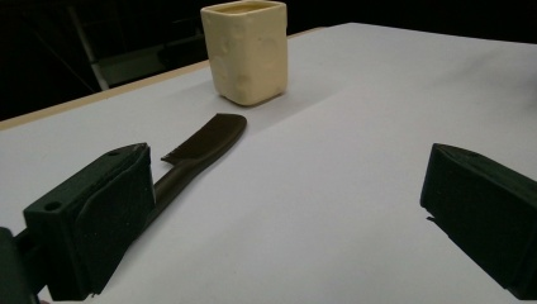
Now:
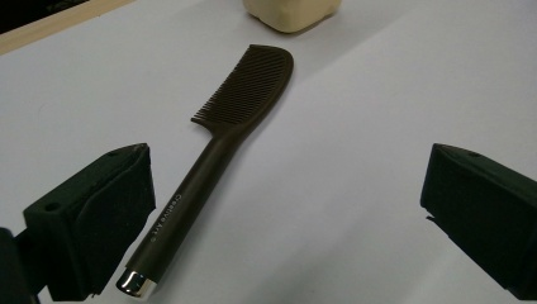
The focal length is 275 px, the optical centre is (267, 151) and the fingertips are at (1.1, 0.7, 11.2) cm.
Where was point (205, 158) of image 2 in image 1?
[162, 182]
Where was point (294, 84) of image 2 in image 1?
[246, 136]
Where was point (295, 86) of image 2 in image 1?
[247, 137]
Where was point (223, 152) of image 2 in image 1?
[178, 179]
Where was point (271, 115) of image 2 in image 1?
[225, 155]
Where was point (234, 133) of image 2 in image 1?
[191, 164]
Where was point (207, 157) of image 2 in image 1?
[164, 181]
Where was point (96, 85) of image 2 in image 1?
[92, 140]
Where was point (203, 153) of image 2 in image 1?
[162, 177]
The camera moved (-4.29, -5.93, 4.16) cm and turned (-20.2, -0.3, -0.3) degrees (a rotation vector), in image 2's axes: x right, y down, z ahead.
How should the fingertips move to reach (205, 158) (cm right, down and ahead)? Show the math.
Match in image 1: (162, 182)
Lens distortion: small
With the camera's turn undone = (162, 182) rotated by (20.2, 0.3, 0.3) degrees = (161, 83)
Disparity in y = 83 - 158 = -75 px
Pixels from centre = 83 - 151 = -68 px
Depth = (focal length * move down - pixels from centre * move ahead) / disparity = (275 * (-5.93) - (-68) * 4.16) / (-75) = (-1630.75 - (-282.88)) / (-75) = -1347.87 / (-75) = 18.0 cm
Right of the camera = (x - centre x) * depth / focal length = (205 - 267) * 18.0 / 275 = -4.1 cm
Down from the camera = (y - centre y) * depth / focal length = (158 - 151) * 18.0 / 275 = 0.5 cm
Offset = (right, down, depth) - fingertips = (-4.1, 0.5, 18.0) - (1.1, 0.7, 11.2) = (-5.2, -0.2, 6.8) cm
Between the fingers? no
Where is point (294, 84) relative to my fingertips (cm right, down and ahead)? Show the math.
Match in image 1: (246, 136)
Lens distortion: small
With the camera's turn undone = (246, 136) rotated by (20.2, 0.3, 0.3) degrees = (246, 32)
Disparity in y = 32 - 84 = -52 px
Pixels from centre = 32 - 151 = -119 px
Depth = (focal length * move down - pixels from centre * move ahead) / disparity = (275 * (-5.93) - (-119) * 4.16) / (-52) = (-1630.75 - (-495.04)) / (-52) = -1135.71 / (-52) = 21.8 cm
Right of the camera = (x - centre x) * depth / focal length = (294 - 267) * 21.8 / 275 = 2.1 cm
Down from the camera = (y - centre y) * depth / focal length = (84 - 151) * 21.8 / 275 = -5.3 cm
Offset = (right, down, depth) - fingertips = (2.1, -5.3, 21.8) - (1.1, 0.7, 11.2) = (1.0, -6.0, 10.6) cm
Between the fingers? no
